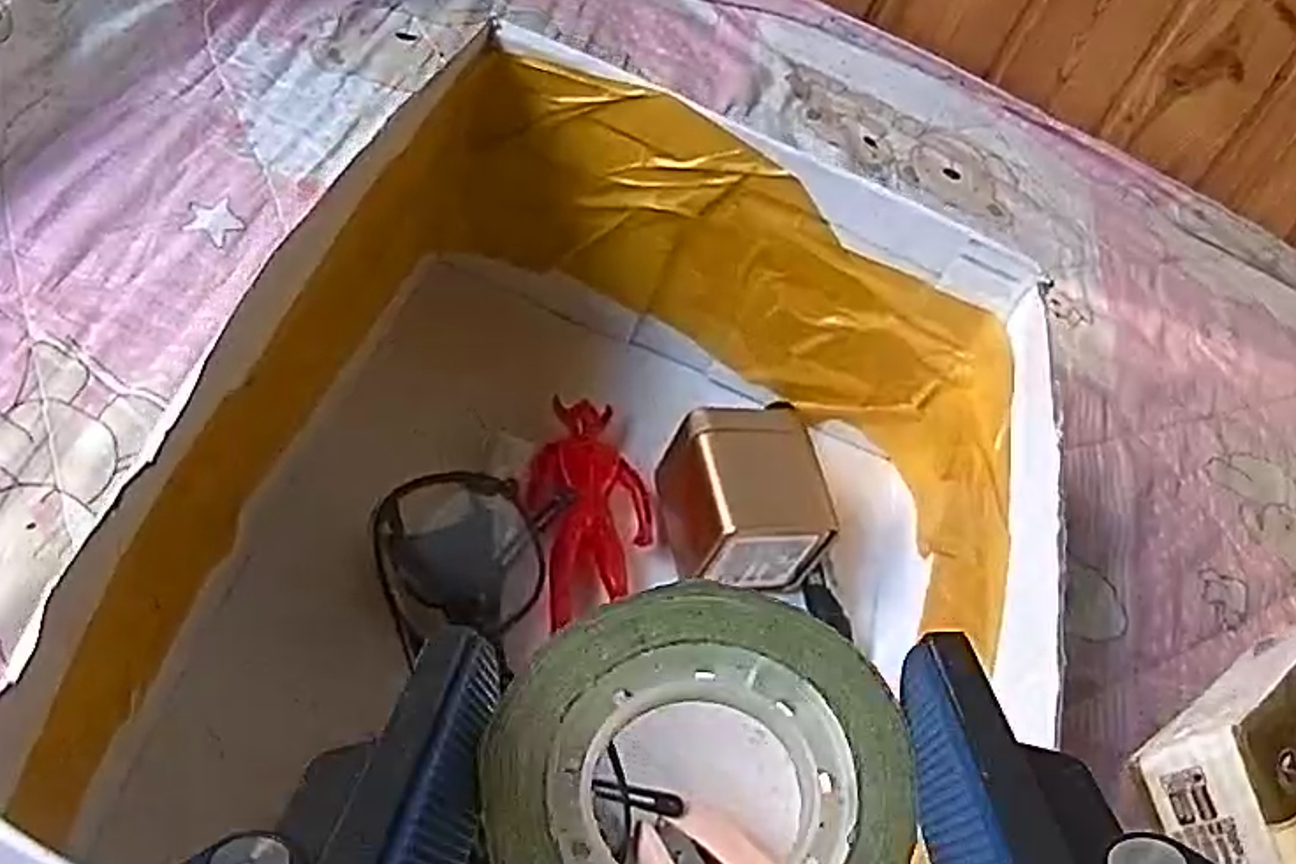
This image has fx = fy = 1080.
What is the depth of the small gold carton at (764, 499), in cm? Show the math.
Physical size ≈ 6.2 cm
Edges: (657, 499), (832, 499)
Size in the image = 832 − 657 = 175 px
Distance from the camera = focal length × physical size ÷ size in the image = 1080 × 6.2 ÷ 175 = 38.3 cm
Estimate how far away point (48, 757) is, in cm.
20.5
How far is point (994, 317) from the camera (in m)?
0.40
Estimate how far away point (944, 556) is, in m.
0.37
